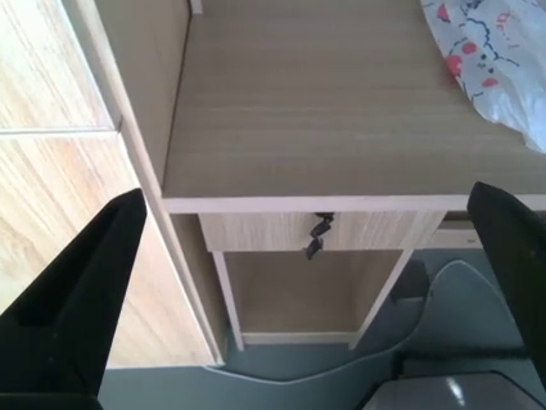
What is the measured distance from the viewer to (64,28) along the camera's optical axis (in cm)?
26.5

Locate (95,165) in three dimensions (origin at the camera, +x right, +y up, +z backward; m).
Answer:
(-0.156, 0.035, -0.373)

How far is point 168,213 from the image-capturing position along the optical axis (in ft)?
1.54

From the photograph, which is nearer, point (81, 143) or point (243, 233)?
point (81, 143)

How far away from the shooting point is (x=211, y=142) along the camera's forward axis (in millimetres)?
485

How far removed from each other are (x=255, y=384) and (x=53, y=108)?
87.2 centimetres

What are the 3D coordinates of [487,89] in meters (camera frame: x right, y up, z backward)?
(0.246, 0.132, -0.495)

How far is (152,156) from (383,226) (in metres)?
0.29

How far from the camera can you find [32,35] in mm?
267

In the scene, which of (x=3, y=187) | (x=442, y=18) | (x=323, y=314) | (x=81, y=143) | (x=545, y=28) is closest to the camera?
(x=81, y=143)

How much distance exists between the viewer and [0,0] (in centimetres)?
24.7

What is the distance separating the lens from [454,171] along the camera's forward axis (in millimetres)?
466

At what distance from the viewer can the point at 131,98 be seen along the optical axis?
0.34 metres

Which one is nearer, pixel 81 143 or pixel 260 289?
pixel 81 143

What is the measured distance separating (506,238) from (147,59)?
36.7cm

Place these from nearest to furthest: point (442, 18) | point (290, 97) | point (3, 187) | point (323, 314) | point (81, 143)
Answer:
point (81, 143) < point (3, 187) < point (290, 97) < point (442, 18) < point (323, 314)

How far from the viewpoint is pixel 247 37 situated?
59.7 centimetres

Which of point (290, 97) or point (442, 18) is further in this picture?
point (442, 18)

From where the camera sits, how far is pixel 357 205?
0.45m

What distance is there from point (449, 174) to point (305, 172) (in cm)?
15.6

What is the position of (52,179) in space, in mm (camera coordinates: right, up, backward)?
(-203, 23, -386)

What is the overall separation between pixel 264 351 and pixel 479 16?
2.790 feet

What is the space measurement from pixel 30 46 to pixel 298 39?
15.68 inches
